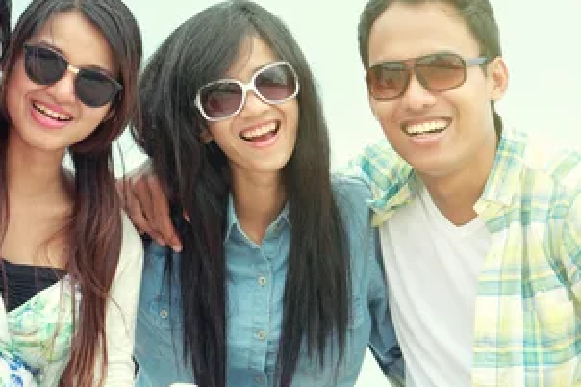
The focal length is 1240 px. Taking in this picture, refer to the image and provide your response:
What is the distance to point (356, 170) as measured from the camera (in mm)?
4900

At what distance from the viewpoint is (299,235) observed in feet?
14.9

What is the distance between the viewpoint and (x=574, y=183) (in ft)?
13.8

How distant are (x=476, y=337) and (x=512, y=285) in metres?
0.22

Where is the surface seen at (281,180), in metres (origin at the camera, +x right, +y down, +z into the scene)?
(-0.03, -0.05, 4.67)

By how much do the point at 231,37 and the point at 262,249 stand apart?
79cm

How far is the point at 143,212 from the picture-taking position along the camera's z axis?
4697mm

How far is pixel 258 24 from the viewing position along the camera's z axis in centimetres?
458

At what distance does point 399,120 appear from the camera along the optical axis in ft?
14.4

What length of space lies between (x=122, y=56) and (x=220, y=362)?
3.88 feet

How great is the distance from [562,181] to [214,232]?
1.29m

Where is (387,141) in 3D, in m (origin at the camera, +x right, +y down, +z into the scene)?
(0.37, -0.20, 4.67)

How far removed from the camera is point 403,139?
440 cm

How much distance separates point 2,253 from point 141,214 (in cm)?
58

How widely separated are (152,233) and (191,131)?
410 millimetres

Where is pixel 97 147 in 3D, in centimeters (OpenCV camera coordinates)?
(-72, -17, 463)

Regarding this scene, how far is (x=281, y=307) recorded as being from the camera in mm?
4606

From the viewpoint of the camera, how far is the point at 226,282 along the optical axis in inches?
183
